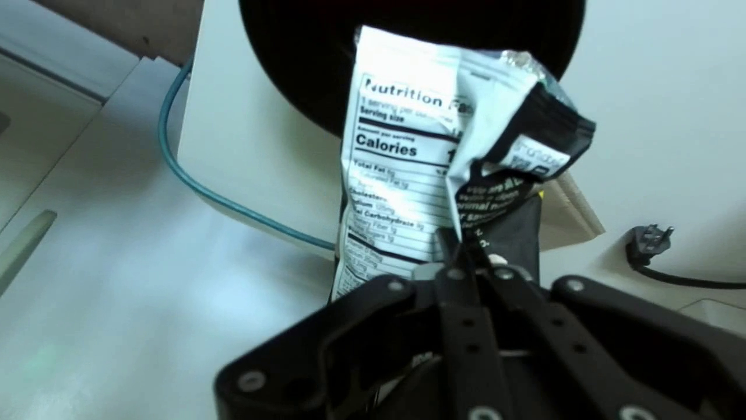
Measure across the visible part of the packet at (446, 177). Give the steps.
Actual size ≈ 7.5 cm
Edges: (342, 161), (539, 192)
Size in the image = √((539 - 342)² + (192 - 161)²) = 199 px
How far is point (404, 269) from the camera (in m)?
0.167
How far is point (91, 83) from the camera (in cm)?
113.3
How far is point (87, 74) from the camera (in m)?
1.145
